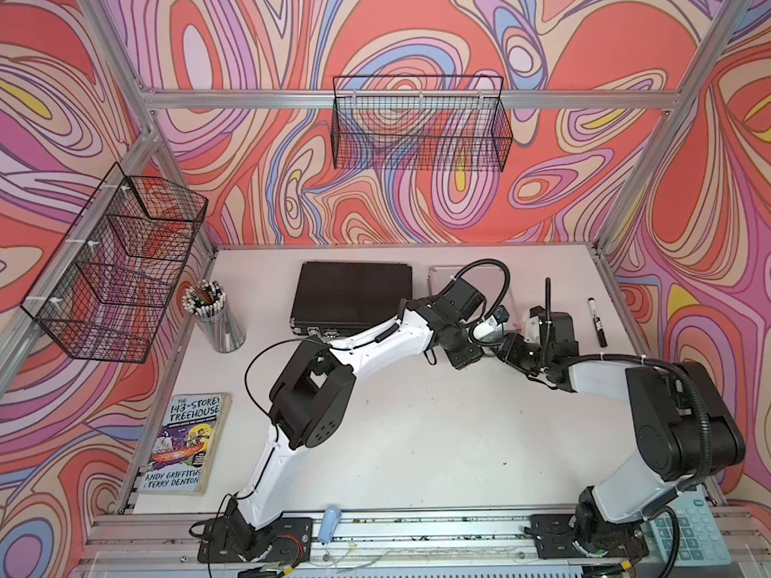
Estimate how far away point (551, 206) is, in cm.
116.1
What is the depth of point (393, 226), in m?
1.214
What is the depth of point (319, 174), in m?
1.081
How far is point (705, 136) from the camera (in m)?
0.855
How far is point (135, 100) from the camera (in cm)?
88.2
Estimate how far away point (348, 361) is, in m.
0.544
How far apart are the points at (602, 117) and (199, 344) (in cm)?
110.0
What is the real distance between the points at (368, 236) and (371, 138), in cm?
31.4
